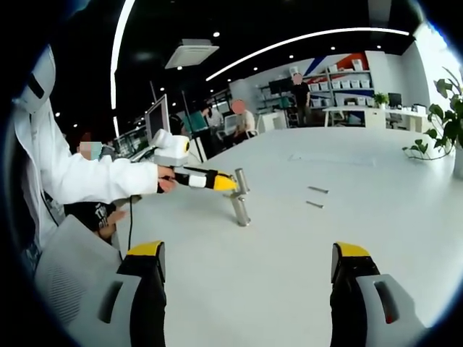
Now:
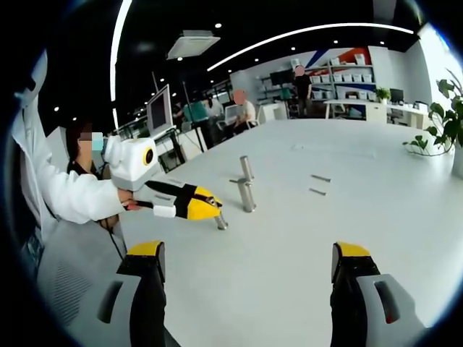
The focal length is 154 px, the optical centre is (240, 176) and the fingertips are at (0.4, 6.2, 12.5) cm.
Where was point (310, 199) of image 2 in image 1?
[306, 211]
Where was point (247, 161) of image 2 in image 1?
[242, 174]
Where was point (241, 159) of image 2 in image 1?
[236, 171]
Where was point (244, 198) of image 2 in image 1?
[238, 212]
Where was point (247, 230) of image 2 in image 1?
[242, 242]
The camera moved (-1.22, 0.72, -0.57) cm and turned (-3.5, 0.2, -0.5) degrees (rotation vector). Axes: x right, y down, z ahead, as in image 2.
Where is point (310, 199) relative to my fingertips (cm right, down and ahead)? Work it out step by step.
Same point in image 1: (306, 211)
Lens distortion: small
Corrected for the turn = (306, 211) rotated by (3.5, -0.2, 0.5) degrees = (304, 202)
Parallax in x = 304 - 310 = -6 px, too small to triangulate
Depth by eye ≈ 26.9 cm
Right of the camera ≈ 13.1 cm
Down from the camera ≈ 4.2 cm
Offset = (right, down, depth) - fingertips = (13.1, 4.2, 26.9) - (0.4, 6.2, 12.5) = (12.7, -2.0, 14.4) cm
Between the fingers? no
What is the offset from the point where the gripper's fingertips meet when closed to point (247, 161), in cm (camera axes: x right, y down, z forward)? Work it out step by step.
Same point in image 1: (242, 174)
Lens distortion: small
Corrected for the turn = (242, 174) rotated by (3.5, -0.2, 0.5) degrees = (242, 165)
Parallax in x = 242 - 247 = -5 px, too small to triangulate
Depth by eye ≈ 36.9 cm
Right of the camera = (x - centre x) · depth / focal length = (247 - 240) · 36.9 / 154 = 1.7 cm
Down from the camera = (y - centre y) · depth / focal length = (161 - 176) · 36.9 / 154 = -3.6 cm
Offset = (right, down, depth) - fingertips = (1.7, -3.6, 36.9) - (0.4, 6.2, 12.5) = (1.3, -9.8, 24.4) cm
Between the fingers? no
